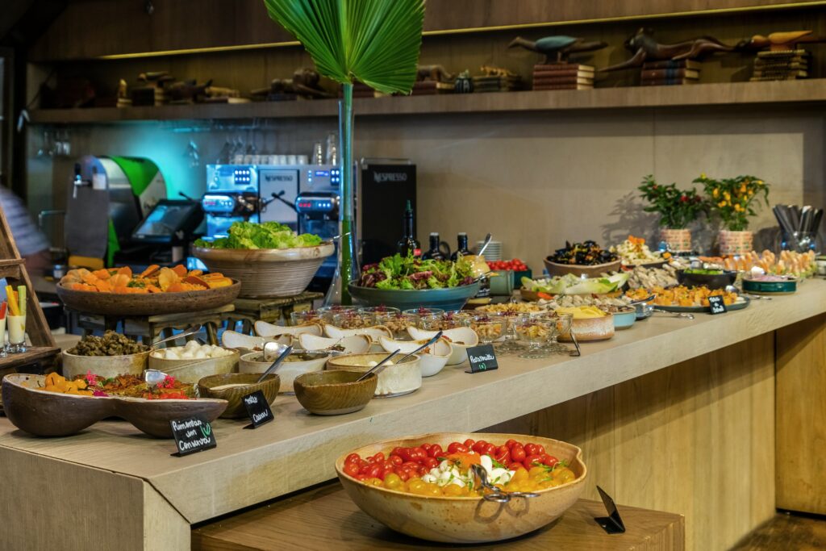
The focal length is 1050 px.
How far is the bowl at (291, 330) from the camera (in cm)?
266.0
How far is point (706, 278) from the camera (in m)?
4.013
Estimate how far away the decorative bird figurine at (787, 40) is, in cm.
465.0
